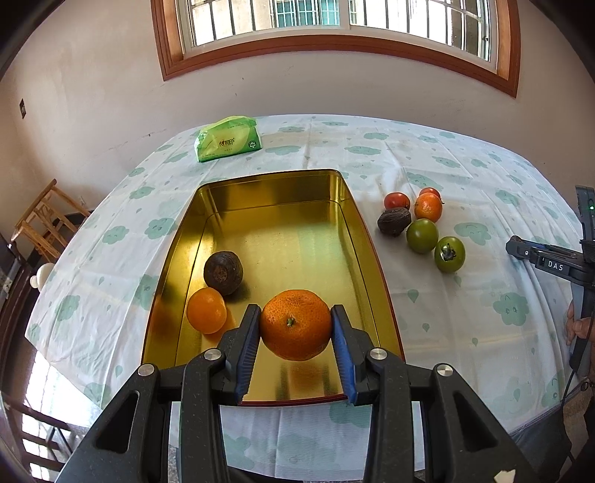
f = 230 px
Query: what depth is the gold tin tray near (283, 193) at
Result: About 283 mm.
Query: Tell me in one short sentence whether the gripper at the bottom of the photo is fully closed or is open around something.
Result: The gripper is open around an orange fruit.
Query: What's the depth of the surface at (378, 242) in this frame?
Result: About 245 mm.
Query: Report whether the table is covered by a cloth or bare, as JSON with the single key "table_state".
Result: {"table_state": "covered"}
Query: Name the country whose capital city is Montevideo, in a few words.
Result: Uruguay
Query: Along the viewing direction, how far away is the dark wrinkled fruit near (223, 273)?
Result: About 199 mm.
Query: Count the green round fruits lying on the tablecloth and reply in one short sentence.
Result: There are two green round fruits on the tablecloth.
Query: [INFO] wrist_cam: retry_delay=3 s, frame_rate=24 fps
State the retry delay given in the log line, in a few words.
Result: 3 s
